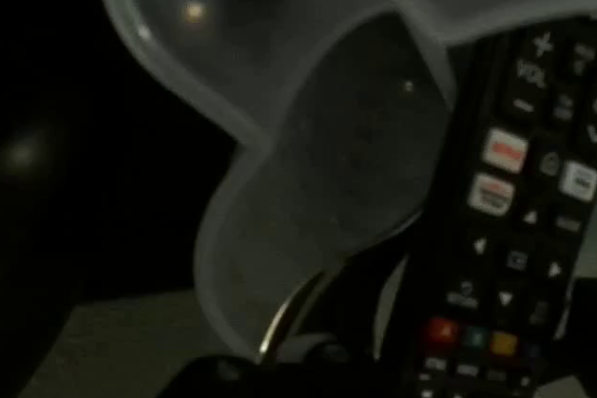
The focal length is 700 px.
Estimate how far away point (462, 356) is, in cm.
15.2
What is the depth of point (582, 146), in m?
0.153
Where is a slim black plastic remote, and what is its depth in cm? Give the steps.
Pixel: (519, 233)
Edge pixels: (424, 201), (581, 246)
Size in pixels = √((581 − 424)² + (246 − 201)²) = 163 px
Actual size ≈ 3.8 cm
Distance from the camera = focal length × actual size / size in pixels = 700 × 3.8 / 163 = 16.3 cm
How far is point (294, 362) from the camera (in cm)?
12.9
